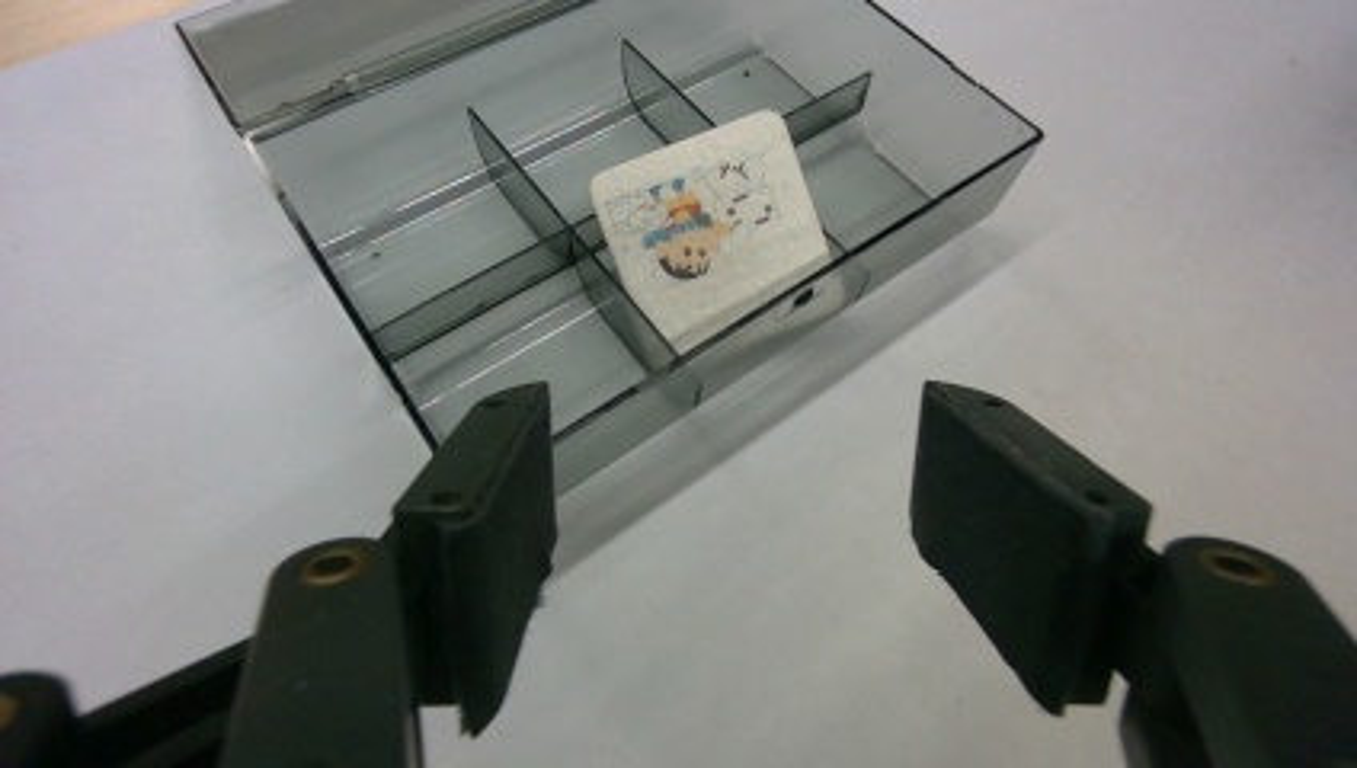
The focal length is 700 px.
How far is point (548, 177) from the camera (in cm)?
23.6
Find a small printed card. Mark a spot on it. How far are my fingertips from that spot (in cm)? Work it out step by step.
Where the fingertips would meet: at (737, 430), depth ≈ 11.4 cm
Small printed card: at (705, 206), depth ≈ 19.3 cm
Ahead = object depth − fingertip depth = 19.3 − 11.4 = 7.9 cm
Right of the fingertips ≈ -0.2 cm
Down from the fingertips ≈ -5.7 cm
Distance = √(ahead² + right² + down²) = √(7.9² + (-0.2)² + (-5.7)²) = 9.7 cm
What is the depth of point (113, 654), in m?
0.164
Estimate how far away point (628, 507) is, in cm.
18.6
